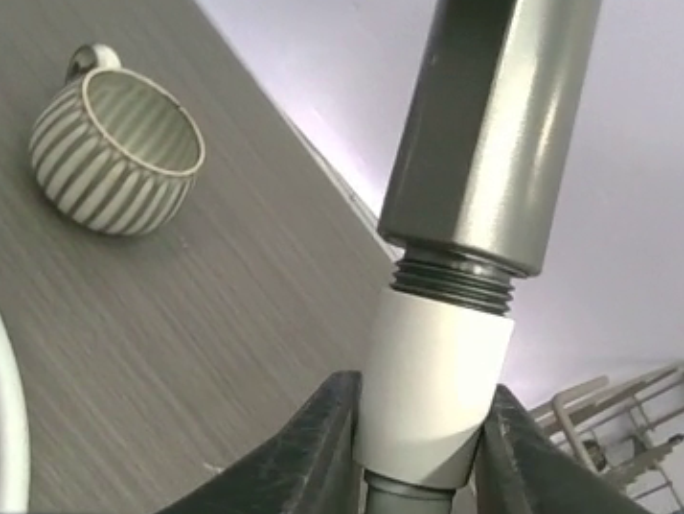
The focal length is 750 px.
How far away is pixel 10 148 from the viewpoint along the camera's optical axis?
20.21 inches

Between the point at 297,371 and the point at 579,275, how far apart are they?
307 millimetres

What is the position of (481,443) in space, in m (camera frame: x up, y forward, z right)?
(-0.028, 0.111, 0.021)

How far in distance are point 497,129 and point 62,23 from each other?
22.97 inches

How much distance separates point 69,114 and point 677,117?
1.575ft

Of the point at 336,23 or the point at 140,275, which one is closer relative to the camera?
the point at 140,275

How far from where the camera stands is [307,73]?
2.619ft

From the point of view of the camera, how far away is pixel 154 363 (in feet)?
1.595

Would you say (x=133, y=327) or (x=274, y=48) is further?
(x=274, y=48)

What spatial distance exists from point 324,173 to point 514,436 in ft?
2.157

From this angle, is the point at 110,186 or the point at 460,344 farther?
the point at 110,186

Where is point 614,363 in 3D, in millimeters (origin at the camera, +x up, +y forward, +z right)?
(-105, 714, 269)

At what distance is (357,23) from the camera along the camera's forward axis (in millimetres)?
756

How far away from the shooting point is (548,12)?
113mm

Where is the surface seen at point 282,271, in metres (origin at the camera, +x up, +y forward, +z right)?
(-0.012, 0.623, -0.047)

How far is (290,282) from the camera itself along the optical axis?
2.042 ft

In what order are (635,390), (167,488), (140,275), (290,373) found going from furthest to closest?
(635,390), (290,373), (140,275), (167,488)

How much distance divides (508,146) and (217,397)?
419mm

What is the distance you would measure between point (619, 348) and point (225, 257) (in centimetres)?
38.9

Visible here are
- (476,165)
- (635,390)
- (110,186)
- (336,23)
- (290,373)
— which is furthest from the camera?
(336,23)

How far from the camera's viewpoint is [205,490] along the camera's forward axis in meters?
0.089

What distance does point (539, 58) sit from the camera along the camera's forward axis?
0.113 m

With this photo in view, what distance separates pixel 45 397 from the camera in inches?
16.73
